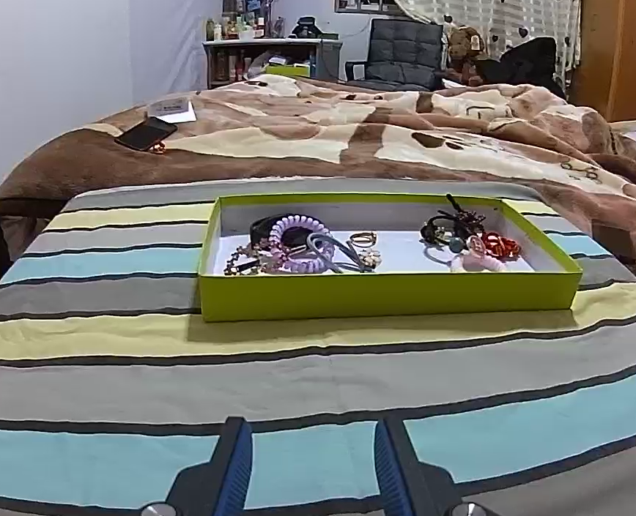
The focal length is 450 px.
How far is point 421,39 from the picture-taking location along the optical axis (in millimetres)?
2392

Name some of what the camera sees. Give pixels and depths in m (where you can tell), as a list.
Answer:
- striped cloth [171, 389]: 0.226 m
- brown blanket [464, 140]
- lime-green shallow box [391, 297]: 0.286 m
- small gold ring [363, 237]
- purple coil hair tie [296, 233]
- phone [146, 132]: 0.923 m

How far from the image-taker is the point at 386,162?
841mm

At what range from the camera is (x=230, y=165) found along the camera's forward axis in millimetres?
767

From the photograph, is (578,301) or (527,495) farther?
(578,301)

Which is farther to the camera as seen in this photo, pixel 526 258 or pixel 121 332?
pixel 526 258

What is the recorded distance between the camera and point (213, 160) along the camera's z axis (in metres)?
0.809

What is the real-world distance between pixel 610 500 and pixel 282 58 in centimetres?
272.9

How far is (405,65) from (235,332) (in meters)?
2.555

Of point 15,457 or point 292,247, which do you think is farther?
point 292,247

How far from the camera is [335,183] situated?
517 mm

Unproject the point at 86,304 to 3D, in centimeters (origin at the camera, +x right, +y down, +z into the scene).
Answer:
(-16.6, 2.9, 29.2)

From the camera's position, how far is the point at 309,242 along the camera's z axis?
1.096 feet

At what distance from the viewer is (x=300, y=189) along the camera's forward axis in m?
0.496

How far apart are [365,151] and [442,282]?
2.222 ft

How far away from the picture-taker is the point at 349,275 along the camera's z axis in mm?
274

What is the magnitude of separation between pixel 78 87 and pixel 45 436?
1.851 meters

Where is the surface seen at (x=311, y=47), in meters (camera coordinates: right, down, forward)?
(-0.032, -1.256, 2.469)
